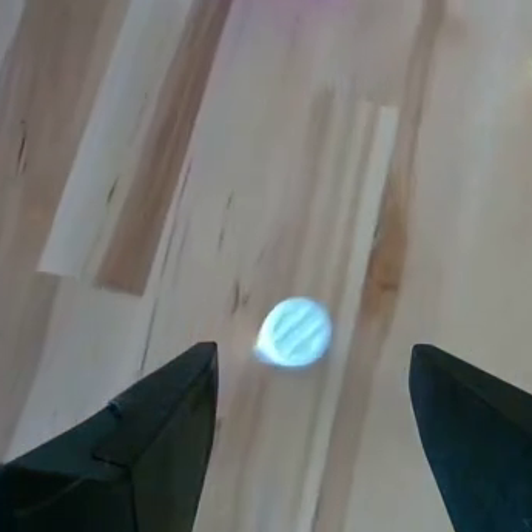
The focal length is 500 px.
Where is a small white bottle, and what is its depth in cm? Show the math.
Location: (293, 333)
Edges: (258, 332), (332, 332)
Span in pixels = 332 - 258 = 74 px
Actual span ~ 2.0 cm
Depth = focal length * actual span / span in pixels = 500 * 2.0 / 74 = 13.5 cm
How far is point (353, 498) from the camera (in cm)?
20.2
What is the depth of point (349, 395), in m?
0.208
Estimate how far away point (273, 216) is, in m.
0.218
